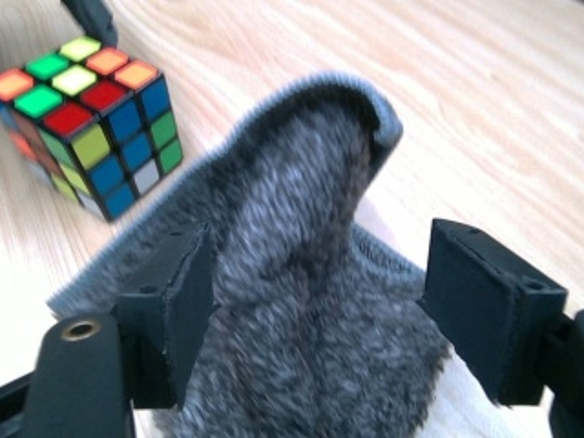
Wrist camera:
The cloth ridge seen at (329, 296) sits 17.1 cm from the camera.
When point (391, 201) and point (433, 391) are compared by distance to the camera, the closer is point (433, 391).
The camera is separated from point (174, 385) by 6.6 cm.
The segment joining the cloth ridge seen at (329, 296) and point (391, 201) has a length of 7.5 cm.
